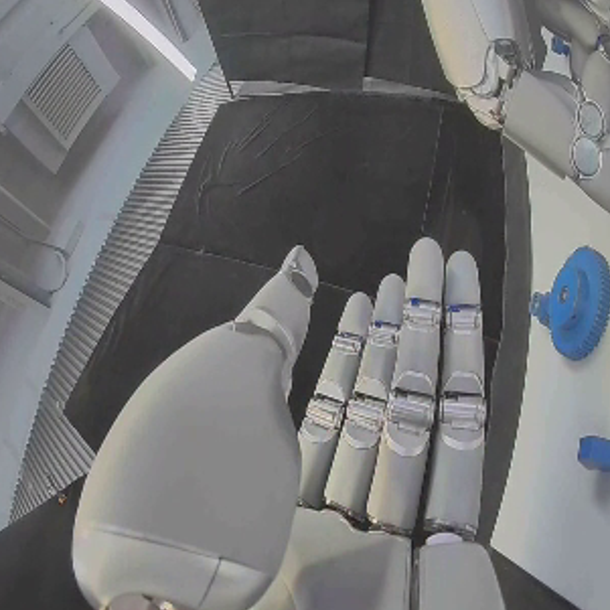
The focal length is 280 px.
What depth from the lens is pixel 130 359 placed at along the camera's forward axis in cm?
96.1

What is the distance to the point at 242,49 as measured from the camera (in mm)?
1182

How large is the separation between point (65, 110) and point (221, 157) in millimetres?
1513

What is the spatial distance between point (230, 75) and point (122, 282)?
1081 mm

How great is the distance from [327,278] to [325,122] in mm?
606

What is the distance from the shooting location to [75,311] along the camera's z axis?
52.95 inches

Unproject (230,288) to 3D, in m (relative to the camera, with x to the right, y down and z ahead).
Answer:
(-0.263, -0.049, 0.948)

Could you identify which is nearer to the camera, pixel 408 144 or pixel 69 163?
pixel 408 144

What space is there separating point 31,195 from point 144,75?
118.9cm

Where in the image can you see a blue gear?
(576, 298)

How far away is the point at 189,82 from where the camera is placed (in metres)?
1.803

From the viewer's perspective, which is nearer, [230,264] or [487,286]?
[487,286]

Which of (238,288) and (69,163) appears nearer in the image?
(238,288)

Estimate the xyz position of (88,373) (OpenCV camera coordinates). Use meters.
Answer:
(-0.999, 0.233, 1.000)

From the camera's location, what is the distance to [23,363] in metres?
1.273

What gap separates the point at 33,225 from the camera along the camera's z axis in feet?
4.608

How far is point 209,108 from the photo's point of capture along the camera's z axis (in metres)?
1.546

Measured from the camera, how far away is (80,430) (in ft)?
2.945
